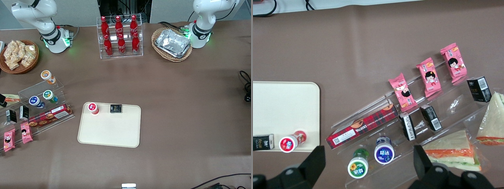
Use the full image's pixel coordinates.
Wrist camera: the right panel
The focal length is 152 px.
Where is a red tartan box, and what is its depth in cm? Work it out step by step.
Position in the image: (362, 127)
Edge pixels: (327, 142), (395, 108)
Span in pixels = √((395 - 327)² + (142 - 108)²) = 76 px
Real span ≈ 23.5 cm
Distance = focal length × real span / span in pixels = 152 × 23.5 / 76 = 47.0 cm
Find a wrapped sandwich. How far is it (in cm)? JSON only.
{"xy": [453, 151], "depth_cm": 35.5}
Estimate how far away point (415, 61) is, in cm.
56.8
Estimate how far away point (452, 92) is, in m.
0.571
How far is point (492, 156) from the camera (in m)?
0.581
